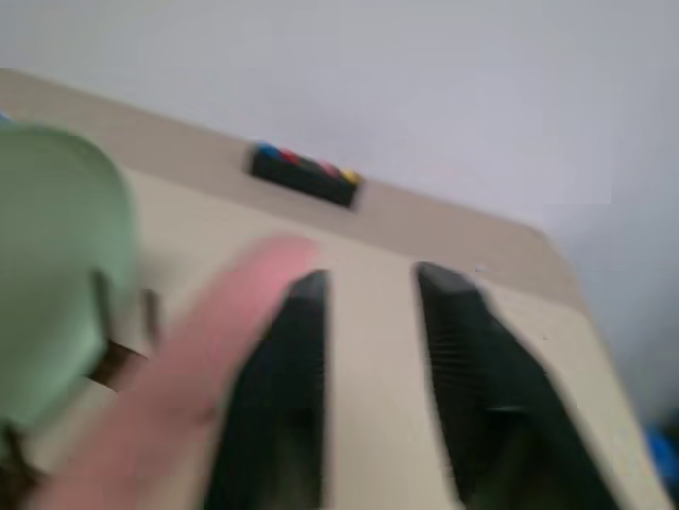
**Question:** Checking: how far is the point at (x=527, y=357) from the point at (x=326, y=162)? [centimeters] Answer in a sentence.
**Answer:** The estimated distance from the point at (x=326, y=162) to the point at (x=527, y=357) is 67.5 cm.

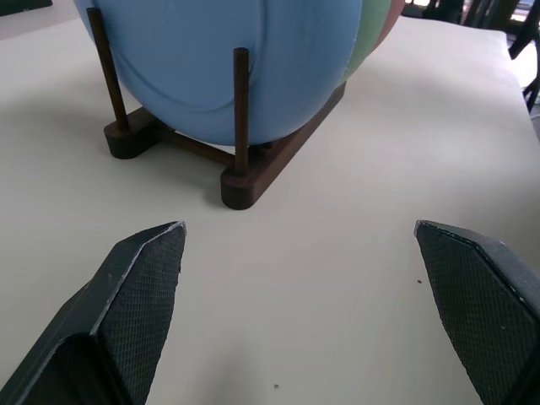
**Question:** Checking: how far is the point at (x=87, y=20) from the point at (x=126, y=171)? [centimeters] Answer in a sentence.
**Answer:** The estimated distance from the point at (x=126, y=171) to the point at (x=87, y=20) is 10.0 cm.

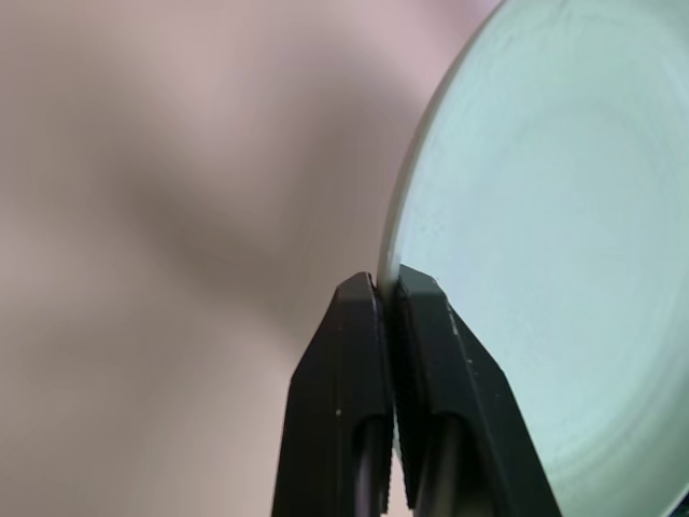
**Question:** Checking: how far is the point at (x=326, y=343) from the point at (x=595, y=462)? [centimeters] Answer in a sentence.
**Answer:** The estimated distance from the point at (x=595, y=462) to the point at (x=326, y=343) is 14.3 cm.

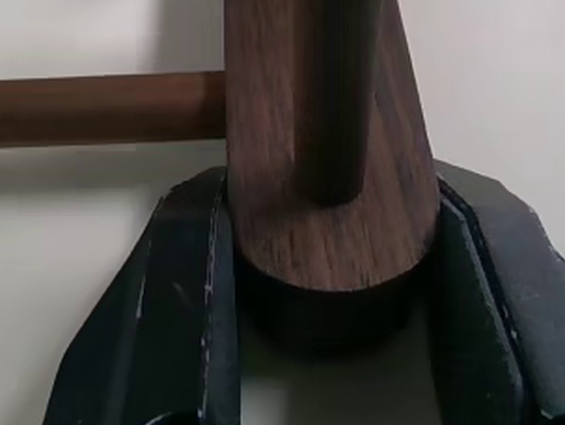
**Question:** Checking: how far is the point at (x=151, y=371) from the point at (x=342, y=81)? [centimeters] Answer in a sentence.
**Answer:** The estimated distance from the point at (x=342, y=81) to the point at (x=151, y=371) is 3.1 cm.

